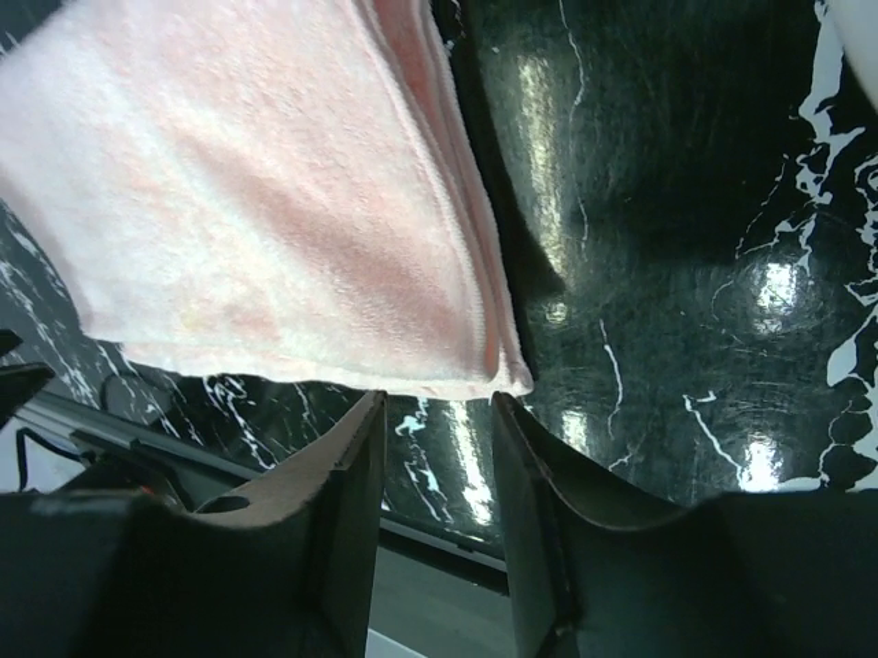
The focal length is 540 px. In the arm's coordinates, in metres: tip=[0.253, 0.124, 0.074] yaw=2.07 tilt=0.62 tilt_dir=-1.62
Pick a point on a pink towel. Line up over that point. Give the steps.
Pink towel: at (242, 177)
Where the gripper would land: (535, 301)
Error right in the image ≈ -0.120 m
Error up in the image ≈ 0.036 m
Image right, in the arm's axes = (cos(yaw), sin(yaw)) = (cos(2.07), sin(2.07)) = (-0.479, 0.878)
Image up, in the arm's axes = (-sin(yaw), cos(yaw)) = (-0.878, -0.479)
Move = error right · image right + error up · image up = -0.120 · (-0.479, 0.878) + 0.036 · (-0.878, -0.479) = (0.026, -0.123) m
New position = tip + move = (0.253, 0.124) + (0.026, -0.123) = (0.279, 0.001) m
Distance to move = √(0.026² + (-0.123)²) = 0.126 m
Lined up to begin with (within 0.02 m)? 0.126 ≥ 0.02, so no
